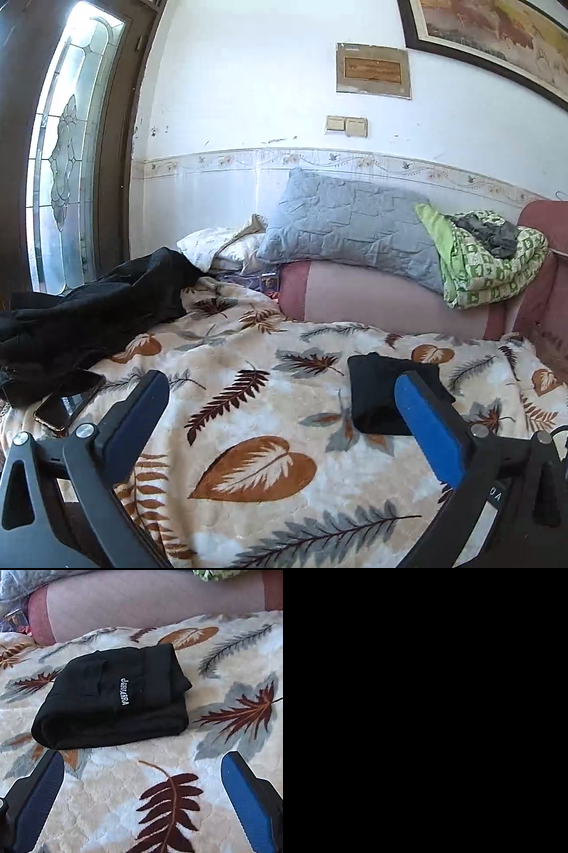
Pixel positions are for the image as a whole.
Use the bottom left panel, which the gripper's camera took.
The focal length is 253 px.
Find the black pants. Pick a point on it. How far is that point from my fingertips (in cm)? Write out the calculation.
Where the fingertips would meet: pixel (144, 755), depth ≈ 12.9 cm
Black pants: pixel (113, 697), depth ≈ 30.6 cm
Forward = object depth − fingertip depth = 30.6 − 12.9 = 17.7 cm
Right of the fingertips ≈ -3.6 cm
Down from the fingertips ≈ -2.3 cm
Straight-line distance = √(forward² + right² + down²) = √(17.7² + (-3.6)² + (-2.3)²) = 18.2 cm
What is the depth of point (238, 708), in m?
0.303
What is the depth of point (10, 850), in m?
0.053
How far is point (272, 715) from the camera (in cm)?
26.9
